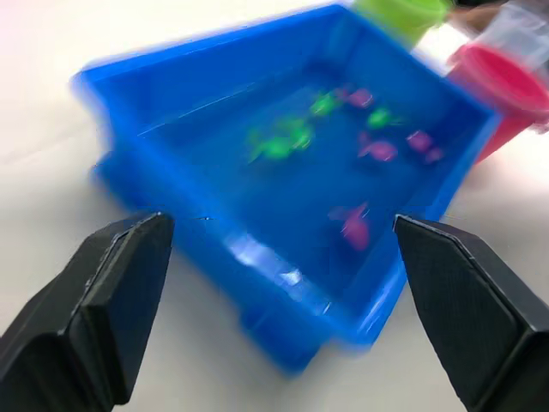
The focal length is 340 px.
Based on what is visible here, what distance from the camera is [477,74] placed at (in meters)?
0.311

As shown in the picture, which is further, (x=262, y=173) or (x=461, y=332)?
(x=262, y=173)

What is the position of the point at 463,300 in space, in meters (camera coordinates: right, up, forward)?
(0.040, -0.019, 0.068)

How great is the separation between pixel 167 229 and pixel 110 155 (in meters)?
0.110

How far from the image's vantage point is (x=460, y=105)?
0.308 metres

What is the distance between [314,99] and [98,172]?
7.79 inches

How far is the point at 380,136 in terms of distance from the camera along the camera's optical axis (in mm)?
309

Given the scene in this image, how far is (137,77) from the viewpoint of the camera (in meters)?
0.180

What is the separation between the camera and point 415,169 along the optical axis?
29.8 centimetres

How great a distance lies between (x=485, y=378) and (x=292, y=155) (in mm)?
202

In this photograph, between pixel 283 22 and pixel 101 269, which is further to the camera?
pixel 283 22

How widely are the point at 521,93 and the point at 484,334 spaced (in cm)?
37.7

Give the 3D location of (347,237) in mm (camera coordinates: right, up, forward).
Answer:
(49, -19, 217)

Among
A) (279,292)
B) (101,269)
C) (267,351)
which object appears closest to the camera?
(101,269)

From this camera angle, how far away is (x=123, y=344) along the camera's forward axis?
6.4 centimetres

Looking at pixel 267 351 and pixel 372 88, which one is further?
pixel 372 88

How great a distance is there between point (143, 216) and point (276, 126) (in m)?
0.194

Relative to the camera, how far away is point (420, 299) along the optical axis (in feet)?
0.283

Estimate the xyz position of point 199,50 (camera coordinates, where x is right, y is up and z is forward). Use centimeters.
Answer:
(-4.4, 9.5, 20.1)

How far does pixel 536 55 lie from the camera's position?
33.0 cm

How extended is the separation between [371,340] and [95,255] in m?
0.106

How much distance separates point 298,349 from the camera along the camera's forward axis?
6.33 inches

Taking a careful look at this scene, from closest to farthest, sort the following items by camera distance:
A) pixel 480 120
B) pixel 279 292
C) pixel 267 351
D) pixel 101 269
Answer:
pixel 101 269 → pixel 279 292 → pixel 267 351 → pixel 480 120
